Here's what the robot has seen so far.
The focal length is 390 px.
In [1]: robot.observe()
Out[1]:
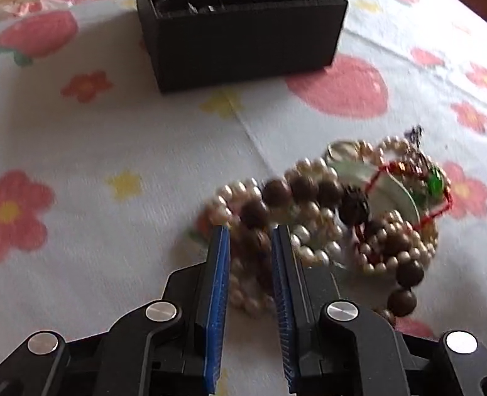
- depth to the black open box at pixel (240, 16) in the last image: 20 centimetres
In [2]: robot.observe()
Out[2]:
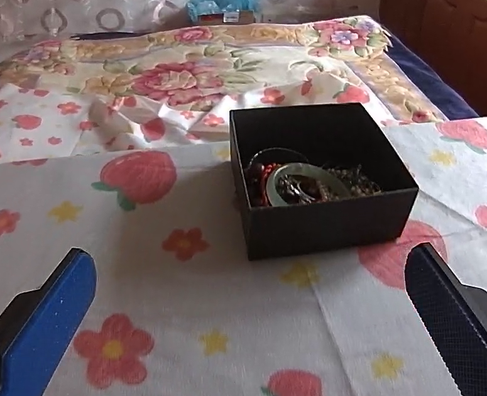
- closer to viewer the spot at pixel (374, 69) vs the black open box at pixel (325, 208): the black open box at pixel (325, 208)
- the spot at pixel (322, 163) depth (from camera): 37 centimetres
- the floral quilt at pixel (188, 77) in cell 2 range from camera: 111 centimetres
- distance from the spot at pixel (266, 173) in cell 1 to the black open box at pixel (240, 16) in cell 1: 9 centimetres
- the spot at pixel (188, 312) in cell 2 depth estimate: 26 centimetres
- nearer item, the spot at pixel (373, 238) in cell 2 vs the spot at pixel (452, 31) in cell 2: the spot at pixel (373, 238) in cell 2
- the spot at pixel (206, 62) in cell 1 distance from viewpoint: 22 centimetres
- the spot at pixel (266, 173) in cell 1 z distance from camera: 21 centimetres
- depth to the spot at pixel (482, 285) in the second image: 26 centimetres
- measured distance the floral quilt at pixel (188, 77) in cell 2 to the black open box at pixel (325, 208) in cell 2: 95 centimetres
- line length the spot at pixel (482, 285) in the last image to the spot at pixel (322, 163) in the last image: 19 centimetres
